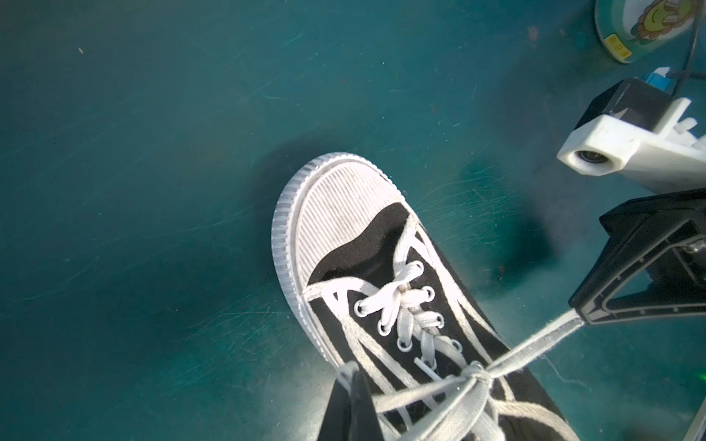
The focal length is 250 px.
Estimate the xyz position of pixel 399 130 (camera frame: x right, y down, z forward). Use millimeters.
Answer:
(40, -78, 192)

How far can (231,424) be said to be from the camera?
149 mm

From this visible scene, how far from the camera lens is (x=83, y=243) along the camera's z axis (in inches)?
5.28

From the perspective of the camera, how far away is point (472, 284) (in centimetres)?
20.3

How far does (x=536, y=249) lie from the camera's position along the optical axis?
0.224m

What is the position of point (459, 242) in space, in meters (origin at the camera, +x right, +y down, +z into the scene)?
(0.091, 0.003, 0.201)

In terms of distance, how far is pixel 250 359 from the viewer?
15.3 centimetres

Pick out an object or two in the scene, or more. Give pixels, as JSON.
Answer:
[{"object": "woven strand", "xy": [535, 344]}]

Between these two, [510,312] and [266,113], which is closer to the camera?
[266,113]

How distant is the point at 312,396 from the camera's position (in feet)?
0.533

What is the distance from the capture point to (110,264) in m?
0.137

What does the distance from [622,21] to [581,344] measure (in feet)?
0.989

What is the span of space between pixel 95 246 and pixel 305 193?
0.119 metres

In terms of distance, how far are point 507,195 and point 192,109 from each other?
0.819 ft

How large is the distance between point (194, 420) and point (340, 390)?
11.8 centimetres

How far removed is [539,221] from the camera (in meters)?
0.227

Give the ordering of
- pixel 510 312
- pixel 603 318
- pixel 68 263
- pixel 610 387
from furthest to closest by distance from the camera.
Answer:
1. pixel 610 387
2. pixel 510 312
3. pixel 603 318
4. pixel 68 263

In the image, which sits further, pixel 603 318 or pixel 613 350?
pixel 613 350
